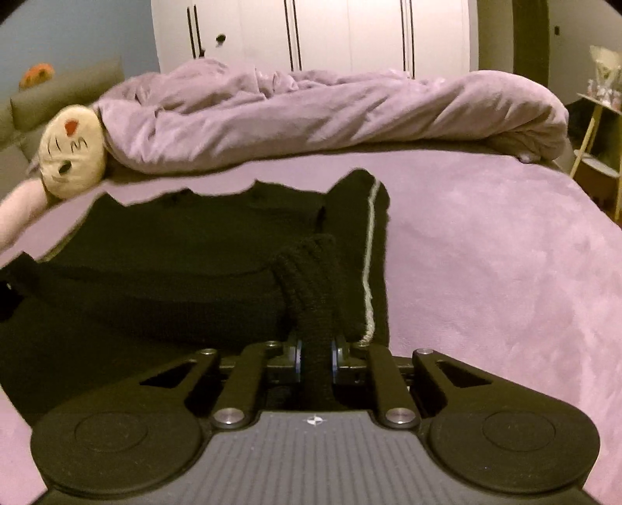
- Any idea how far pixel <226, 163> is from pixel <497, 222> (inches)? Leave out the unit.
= 19.8
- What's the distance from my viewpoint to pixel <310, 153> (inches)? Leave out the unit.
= 21.3
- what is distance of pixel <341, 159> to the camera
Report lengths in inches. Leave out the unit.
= 19.8
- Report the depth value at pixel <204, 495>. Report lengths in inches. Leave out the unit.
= 1.3
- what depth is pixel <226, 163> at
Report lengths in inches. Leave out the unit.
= 21.9
